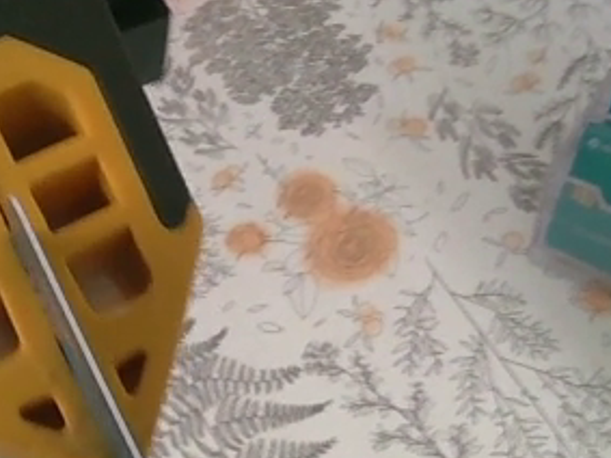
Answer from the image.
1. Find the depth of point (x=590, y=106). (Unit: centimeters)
Close to 37.5 cm.
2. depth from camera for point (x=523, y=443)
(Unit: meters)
0.343 m, roughly.
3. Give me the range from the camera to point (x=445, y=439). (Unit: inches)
That's 13.9 in.
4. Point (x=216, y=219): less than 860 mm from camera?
Yep
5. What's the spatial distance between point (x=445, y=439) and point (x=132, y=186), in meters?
About 0.262 m apart.
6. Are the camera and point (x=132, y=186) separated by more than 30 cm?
Nope
